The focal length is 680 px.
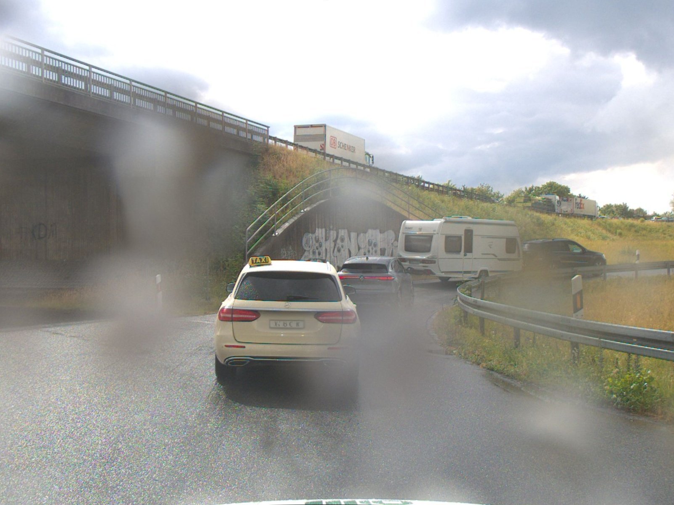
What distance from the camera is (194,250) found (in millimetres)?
27053

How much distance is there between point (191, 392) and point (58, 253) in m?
23.4

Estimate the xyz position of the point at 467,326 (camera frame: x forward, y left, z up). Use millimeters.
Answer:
(14916, -2855, -1542)

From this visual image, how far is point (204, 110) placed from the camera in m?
30.1

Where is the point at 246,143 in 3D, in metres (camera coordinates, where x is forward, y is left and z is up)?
(32.84, 4.41, 5.05)

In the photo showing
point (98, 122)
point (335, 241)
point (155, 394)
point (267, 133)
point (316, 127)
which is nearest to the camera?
point (155, 394)

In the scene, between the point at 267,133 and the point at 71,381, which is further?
the point at 267,133

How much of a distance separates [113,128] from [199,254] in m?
5.59

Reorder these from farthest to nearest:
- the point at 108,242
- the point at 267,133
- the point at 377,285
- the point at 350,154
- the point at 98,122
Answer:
the point at 350,154 → the point at 267,133 → the point at 108,242 → the point at 98,122 → the point at 377,285

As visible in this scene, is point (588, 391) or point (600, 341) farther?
point (600, 341)

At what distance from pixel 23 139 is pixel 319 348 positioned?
1910 cm

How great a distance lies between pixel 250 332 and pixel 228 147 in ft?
81.2

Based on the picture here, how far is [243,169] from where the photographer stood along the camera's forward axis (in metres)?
32.6

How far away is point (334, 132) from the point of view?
159 feet

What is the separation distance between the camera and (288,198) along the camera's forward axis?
29797mm

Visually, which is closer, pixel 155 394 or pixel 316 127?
pixel 155 394

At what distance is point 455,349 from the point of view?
38.2ft

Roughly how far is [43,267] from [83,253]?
194 cm

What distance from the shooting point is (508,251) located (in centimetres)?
2987

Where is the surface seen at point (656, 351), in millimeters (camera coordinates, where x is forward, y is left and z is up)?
(7672, -3571, -1050)

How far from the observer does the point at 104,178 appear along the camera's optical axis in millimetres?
27981

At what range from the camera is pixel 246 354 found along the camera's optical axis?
302 inches

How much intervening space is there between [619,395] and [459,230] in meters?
20.4
